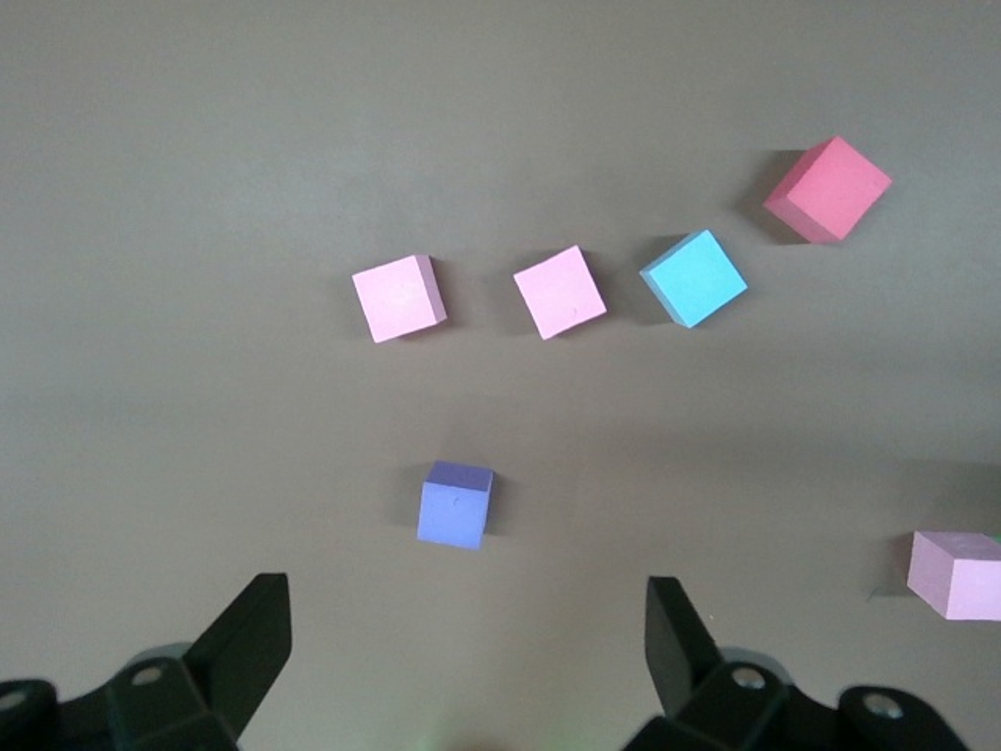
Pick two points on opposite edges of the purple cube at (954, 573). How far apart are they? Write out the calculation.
Physical span ≈ 8.0 cm
Opposite edges: (954, 532), (954, 618)
Span in pixels = 618 − 532 = 86 px
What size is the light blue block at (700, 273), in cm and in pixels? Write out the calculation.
Physical span ≈ 6.6 cm
Opposite edges: (660, 303), (726, 255)
Span in pixels = √((726 − 660)² + (303 − 255)²) = 82 px
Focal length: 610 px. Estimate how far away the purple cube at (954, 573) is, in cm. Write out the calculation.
Distance from the camera = focal length × physical span ÷ span in pixels = 610 × 8.0 ÷ 86 = 56.7 cm
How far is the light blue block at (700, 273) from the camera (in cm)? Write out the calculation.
Distance from the camera = focal length × physical span ÷ span in pixels = 610 × 6.6 ÷ 82 = 49.1 cm
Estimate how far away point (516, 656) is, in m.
0.656
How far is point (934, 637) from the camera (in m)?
0.615
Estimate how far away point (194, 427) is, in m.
0.634
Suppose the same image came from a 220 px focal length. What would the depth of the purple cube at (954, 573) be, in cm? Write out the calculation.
Distance from the camera = focal length × physical span ÷ span in pixels = 220 × 8.0 ÷ 86 = 20.5 cm
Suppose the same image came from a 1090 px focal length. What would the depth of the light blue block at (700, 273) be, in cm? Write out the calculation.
Distance from the camera = focal length × physical span ÷ span in pixels = 1090 × 6.6 ÷ 82 = 87.7 cm
